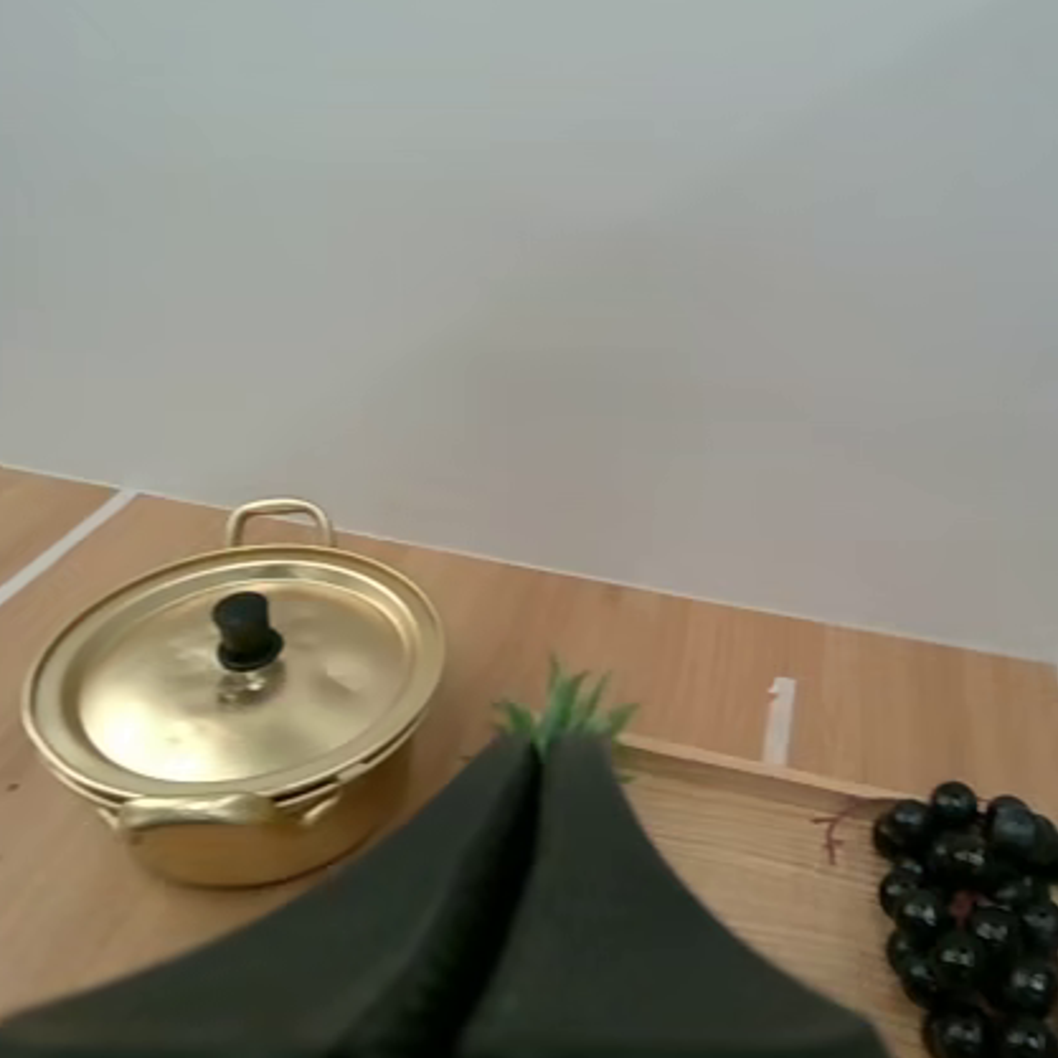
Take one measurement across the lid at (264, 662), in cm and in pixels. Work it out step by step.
Actual size ≈ 16.6 cm
Edge pixels: (81, 785), (398, 574)
Apparent size = √((398 − 81)² + (785 − 574)²) = 381 px
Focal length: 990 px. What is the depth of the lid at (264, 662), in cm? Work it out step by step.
Distance = focal length × actual size ÷ apparent size = 990 × 16.6 ÷ 381 = 43.1 cm
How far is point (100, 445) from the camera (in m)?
0.641
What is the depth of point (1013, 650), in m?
0.587
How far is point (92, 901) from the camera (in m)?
0.400
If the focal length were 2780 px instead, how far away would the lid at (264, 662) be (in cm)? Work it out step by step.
Distance = focal length × actual size ÷ apparent size = 2780 × 16.6 ÷ 381 = 121.1 cm
